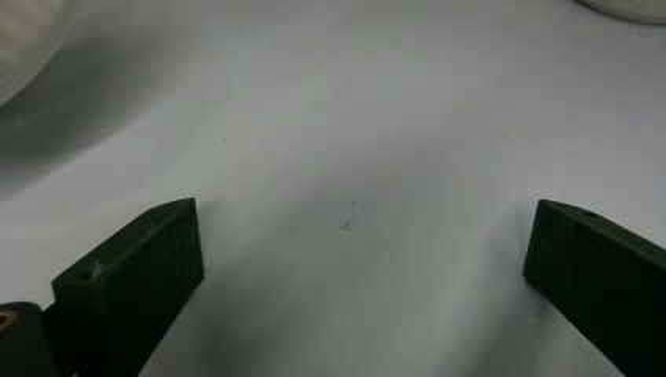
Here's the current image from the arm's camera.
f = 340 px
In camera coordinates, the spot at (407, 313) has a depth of 9.4 cm.
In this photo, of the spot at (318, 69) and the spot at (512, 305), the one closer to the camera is the spot at (512, 305).
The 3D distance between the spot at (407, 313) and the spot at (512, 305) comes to 3.0 cm.
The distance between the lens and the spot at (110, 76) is 13.3 cm.
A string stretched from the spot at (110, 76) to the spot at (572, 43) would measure 18.7 cm.
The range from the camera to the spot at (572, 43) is 13.9 cm.
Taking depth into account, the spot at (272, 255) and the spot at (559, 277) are 7.3 cm apart.
